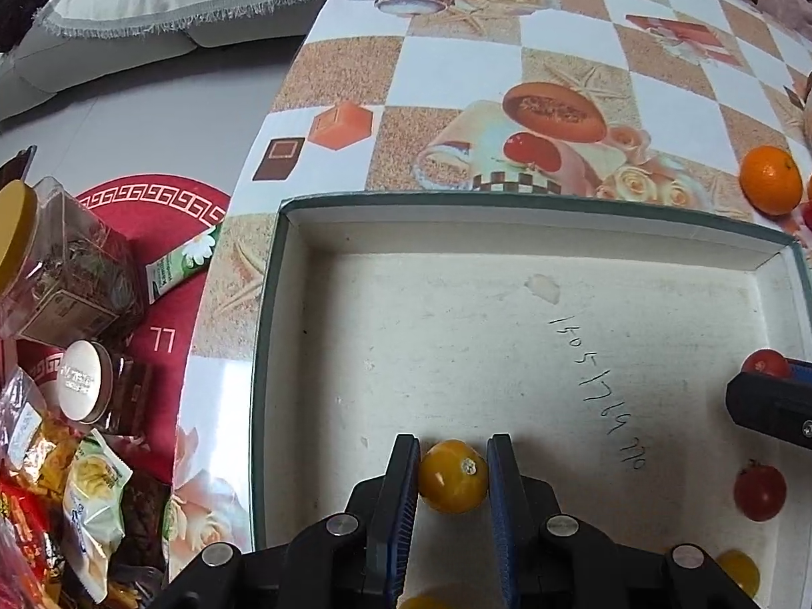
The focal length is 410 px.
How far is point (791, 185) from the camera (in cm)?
14.6
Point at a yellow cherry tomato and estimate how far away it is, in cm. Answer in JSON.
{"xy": [451, 479], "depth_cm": 10.8}
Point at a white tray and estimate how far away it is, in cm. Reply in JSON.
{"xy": [418, 314], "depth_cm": 14.4}
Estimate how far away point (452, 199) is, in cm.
12.3
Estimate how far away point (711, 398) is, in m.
0.14
